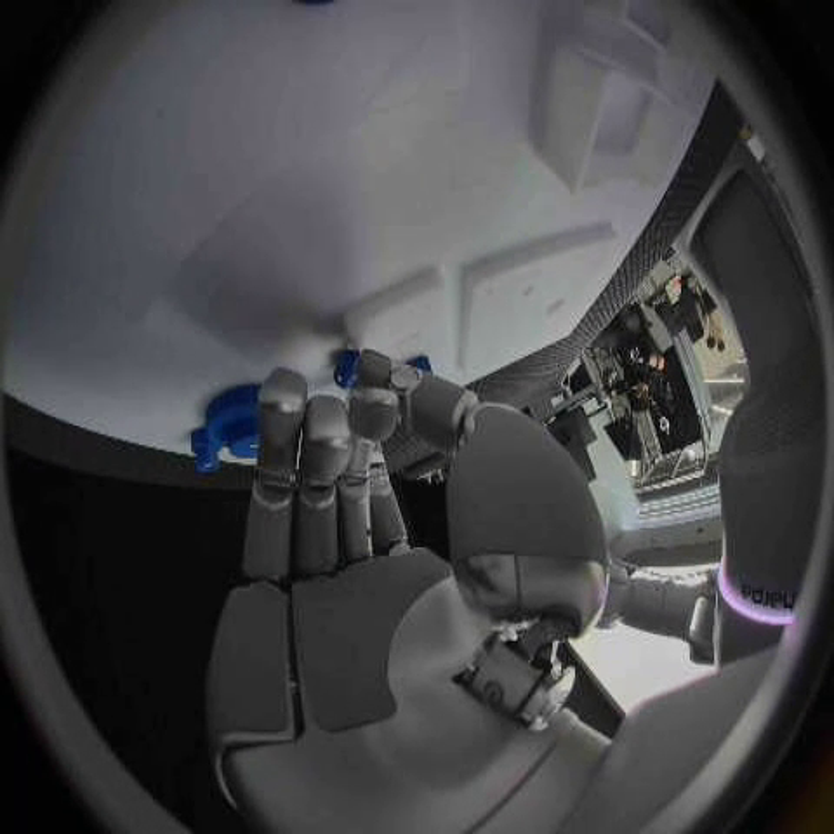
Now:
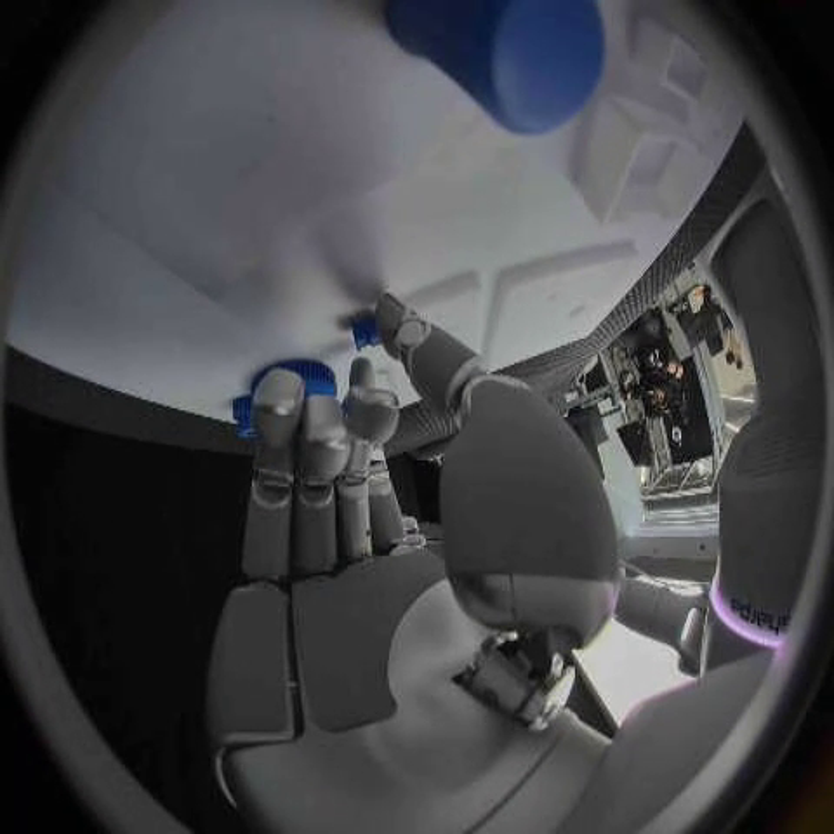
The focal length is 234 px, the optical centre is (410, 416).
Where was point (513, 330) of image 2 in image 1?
[488, 334]
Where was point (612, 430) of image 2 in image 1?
[599, 428]
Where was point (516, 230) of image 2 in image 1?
[478, 213]
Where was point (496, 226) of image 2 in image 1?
[453, 210]
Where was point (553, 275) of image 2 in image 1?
[526, 264]
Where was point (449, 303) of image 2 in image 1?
[410, 305]
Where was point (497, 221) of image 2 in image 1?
[455, 203]
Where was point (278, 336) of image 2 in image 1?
[227, 358]
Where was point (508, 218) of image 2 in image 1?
[466, 198]
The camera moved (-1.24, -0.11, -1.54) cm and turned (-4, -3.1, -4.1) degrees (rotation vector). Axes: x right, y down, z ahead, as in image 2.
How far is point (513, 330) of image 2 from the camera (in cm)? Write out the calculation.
Same point in image 1: (488, 334)
Lens distortion: too large to triangulate
Estimated depth ≈ 18.0 cm
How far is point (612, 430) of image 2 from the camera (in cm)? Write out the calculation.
Same point in image 1: (599, 428)
Lens distortion: too large to triangulate
Estimated depth ≈ 242.3 cm
